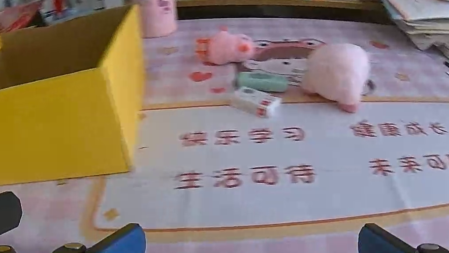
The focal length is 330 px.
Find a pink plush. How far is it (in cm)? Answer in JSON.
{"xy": [337, 74], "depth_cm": 38.1}
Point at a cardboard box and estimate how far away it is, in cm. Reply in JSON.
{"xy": [46, 102], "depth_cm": 25.2}
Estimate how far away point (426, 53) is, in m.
0.581
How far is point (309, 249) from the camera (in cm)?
25.7
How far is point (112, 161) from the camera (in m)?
0.310
